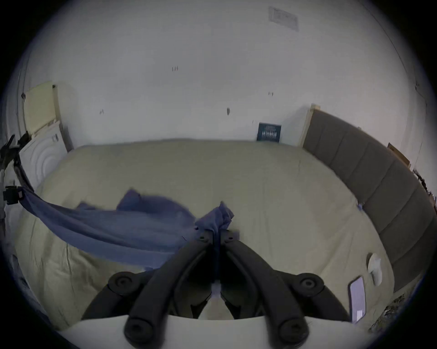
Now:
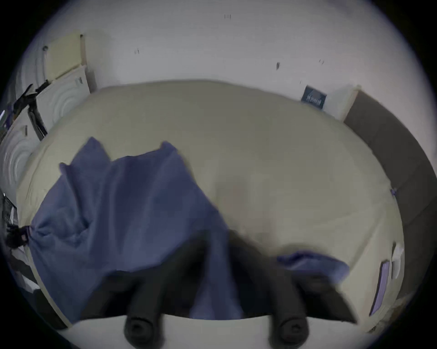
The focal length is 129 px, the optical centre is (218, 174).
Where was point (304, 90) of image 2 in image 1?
[258, 129]
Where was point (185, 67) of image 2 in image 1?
[146, 128]
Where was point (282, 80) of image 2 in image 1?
[234, 125]
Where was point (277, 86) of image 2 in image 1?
[231, 131]
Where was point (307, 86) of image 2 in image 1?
[260, 123]
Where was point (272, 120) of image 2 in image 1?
[216, 186]
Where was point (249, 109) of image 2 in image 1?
[197, 177]
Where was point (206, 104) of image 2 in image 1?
[160, 180]
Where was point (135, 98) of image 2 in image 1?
[105, 170]
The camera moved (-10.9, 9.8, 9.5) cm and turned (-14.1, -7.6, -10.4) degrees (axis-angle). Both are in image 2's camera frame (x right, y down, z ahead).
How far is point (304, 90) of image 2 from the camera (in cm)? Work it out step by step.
Match in image 1: (258, 129)
Lens distortion: too large to triangulate
Depth ≈ 59.9 cm
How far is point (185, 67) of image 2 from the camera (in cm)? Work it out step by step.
Match in image 1: (146, 128)
Lens distortion: too large to triangulate
Depth ≈ 63.0 cm
